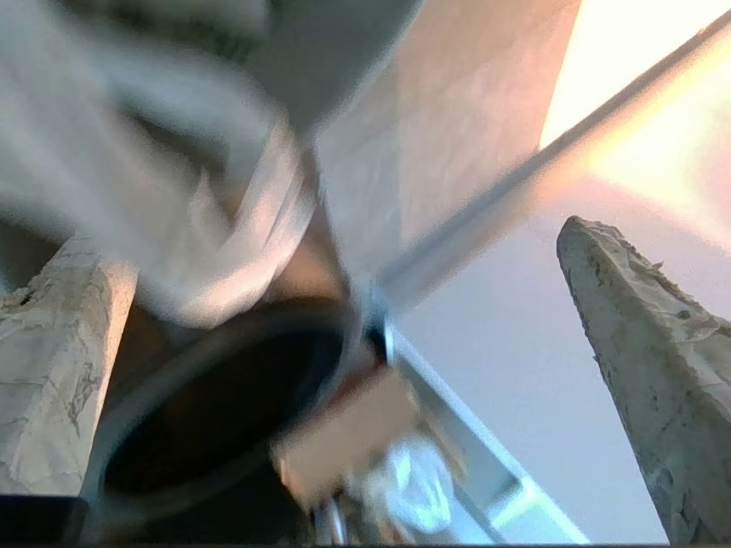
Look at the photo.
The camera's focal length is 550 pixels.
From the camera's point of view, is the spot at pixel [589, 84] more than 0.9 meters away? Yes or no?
yes
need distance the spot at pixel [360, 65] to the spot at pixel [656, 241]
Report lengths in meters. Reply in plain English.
The vector from the spot at pixel [360, 65] to the spot at pixel [656, 241] has a length of 1.042 meters.
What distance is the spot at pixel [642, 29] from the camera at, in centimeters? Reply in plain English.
The spot at pixel [642, 29] has a depth from the camera of 114.8 centimeters.
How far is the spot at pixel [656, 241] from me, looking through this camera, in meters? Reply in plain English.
The camera sees the spot at pixel [656, 241] at a depth of 1.100 meters.
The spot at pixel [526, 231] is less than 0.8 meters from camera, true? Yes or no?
no
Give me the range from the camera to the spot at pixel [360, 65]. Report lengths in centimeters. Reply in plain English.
The spot at pixel [360, 65] sits 21.5 centimeters from the camera.
